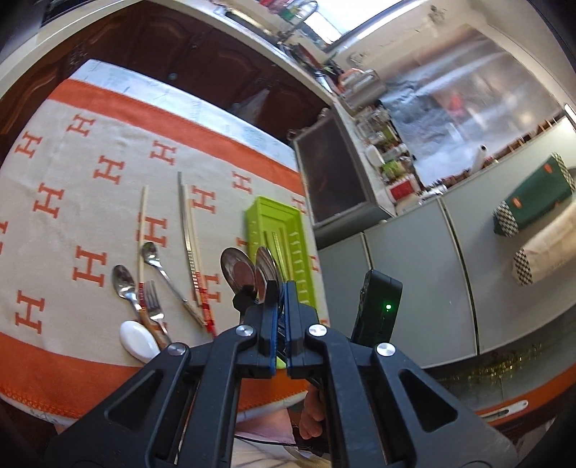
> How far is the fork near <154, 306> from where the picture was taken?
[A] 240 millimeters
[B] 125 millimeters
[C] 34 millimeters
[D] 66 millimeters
[A] 240 millimeters
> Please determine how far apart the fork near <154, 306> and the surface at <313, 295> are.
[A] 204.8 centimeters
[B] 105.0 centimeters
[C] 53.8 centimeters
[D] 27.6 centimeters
[D] 27.6 centimeters
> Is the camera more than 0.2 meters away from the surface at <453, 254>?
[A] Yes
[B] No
[A] Yes
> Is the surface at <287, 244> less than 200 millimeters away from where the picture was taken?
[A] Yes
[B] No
[B] No
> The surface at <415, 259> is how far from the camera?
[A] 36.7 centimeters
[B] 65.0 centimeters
[B] 65.0 centimeters
